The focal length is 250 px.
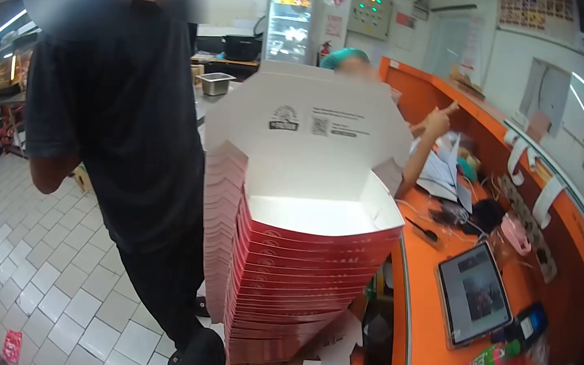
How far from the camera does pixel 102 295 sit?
922mm

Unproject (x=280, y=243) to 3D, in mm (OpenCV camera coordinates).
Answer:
(-11, 60, 239)

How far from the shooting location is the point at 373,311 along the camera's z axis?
42.94 inches

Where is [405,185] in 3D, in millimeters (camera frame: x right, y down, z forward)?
(391, 6, 795)

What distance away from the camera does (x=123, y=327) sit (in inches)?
33.33

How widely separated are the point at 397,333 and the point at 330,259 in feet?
1.308

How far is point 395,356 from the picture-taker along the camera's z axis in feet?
1.397

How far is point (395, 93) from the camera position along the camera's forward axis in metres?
1.277

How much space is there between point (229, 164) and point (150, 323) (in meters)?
1.107

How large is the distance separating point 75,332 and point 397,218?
1416 millimetres

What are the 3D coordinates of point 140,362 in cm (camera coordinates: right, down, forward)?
(-65.2, 82.6, 75.1)

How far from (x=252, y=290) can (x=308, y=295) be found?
0.078 metres

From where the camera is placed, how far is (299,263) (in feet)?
0.871

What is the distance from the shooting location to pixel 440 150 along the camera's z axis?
1209 millimetres

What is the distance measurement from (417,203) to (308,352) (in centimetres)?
60.0

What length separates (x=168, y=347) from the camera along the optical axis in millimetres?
858

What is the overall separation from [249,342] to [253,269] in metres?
0.485

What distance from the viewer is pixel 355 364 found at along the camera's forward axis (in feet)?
2.772
